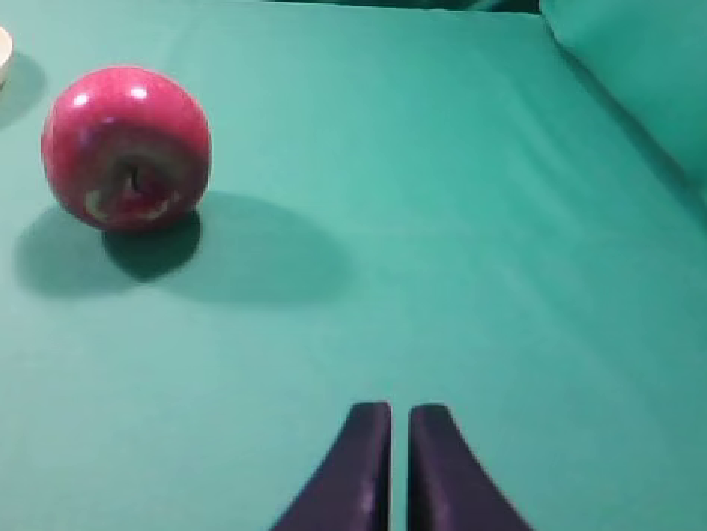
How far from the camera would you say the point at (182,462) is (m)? 0.268m or so.
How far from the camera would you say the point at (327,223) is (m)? 0.376m or so.
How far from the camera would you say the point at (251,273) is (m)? 0.345m or so.
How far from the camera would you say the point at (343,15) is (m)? 0.576m or so.
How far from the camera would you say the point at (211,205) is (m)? 0.383m or so.
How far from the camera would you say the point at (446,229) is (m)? 0.376m or so.
